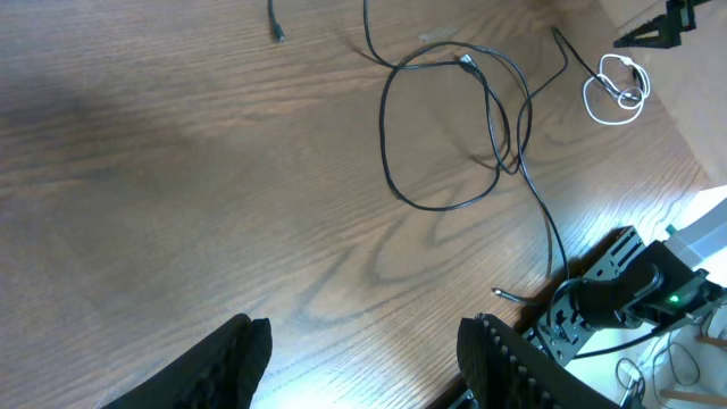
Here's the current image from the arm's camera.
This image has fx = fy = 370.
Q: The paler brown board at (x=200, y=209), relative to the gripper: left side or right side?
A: Left.
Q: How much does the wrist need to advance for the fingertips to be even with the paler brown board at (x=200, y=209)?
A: Around 26.9 centimeters.
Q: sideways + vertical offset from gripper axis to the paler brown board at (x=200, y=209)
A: Left 17.2 centimeters / down 10.0 centimeters.
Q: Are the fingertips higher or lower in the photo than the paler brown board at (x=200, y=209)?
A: Lower.
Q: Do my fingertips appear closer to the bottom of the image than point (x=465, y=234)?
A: Yes.
